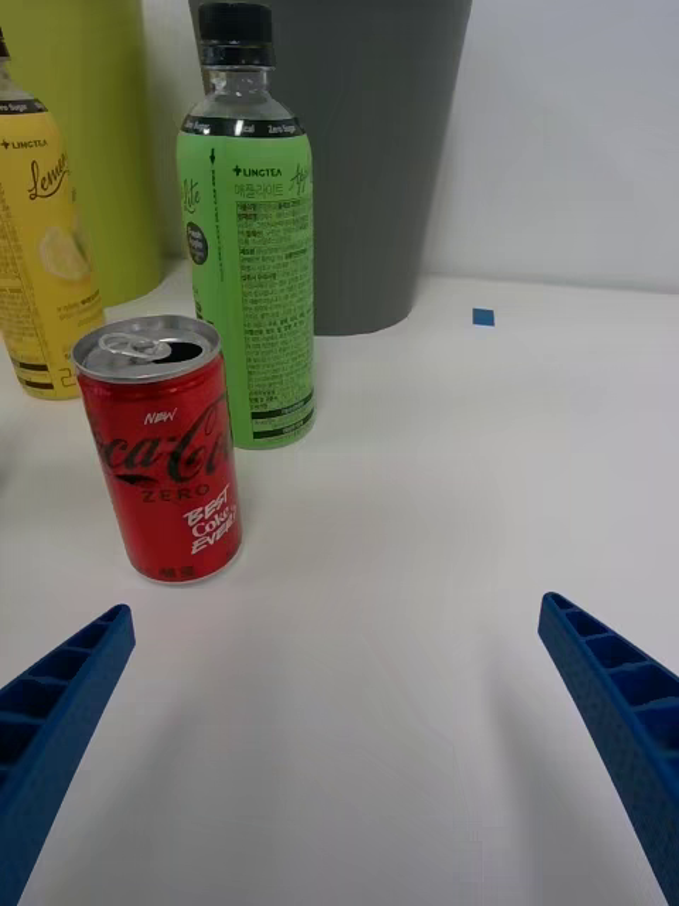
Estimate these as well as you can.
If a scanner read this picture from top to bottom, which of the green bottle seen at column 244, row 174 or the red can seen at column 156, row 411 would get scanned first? the green bottle
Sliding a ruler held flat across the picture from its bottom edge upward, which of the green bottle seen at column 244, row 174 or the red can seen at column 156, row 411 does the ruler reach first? the red can
